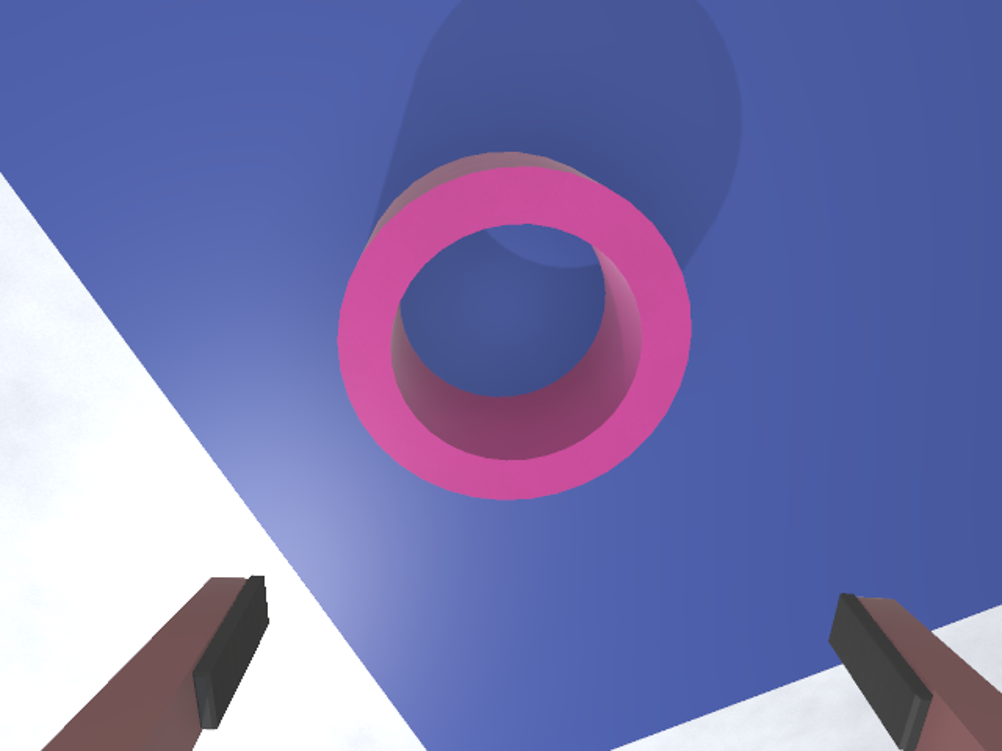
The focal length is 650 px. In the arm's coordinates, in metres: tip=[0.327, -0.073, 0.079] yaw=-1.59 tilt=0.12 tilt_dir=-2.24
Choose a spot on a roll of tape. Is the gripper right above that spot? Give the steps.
Roll of tape: at (548, 418)
Going straight down, the gripper lands at: (489, 318)
Gap right in the image ≈ 0.021 m
Gap up in the image ≈ -0.029 m
Image right, in the arm's axes = (cos(yaw), sin(yaw)) = (cos(-1.59), sin(-1.59)) = (-0.019, -1.000)
Image up, in the arm's axes = (-sin(yaw), cos(yaw)) = (1.000, -0.019)
Move = gap right * image right + gap up * image up = 0.021 * (-0.019, -1.000) + (-0.029) * (1.000, -0.019) = (-0.029, -0.020) m
New position = tip + move = (0.327, -0.073) + (-0.029, -0.020) = (0.298, -0.093) m
Length of the move = sqrt((-0.029)^2 + (-0.020)^2) = 0.035 m
Lined up (within 0.02 m)? 0.035 >= 0.02, so no
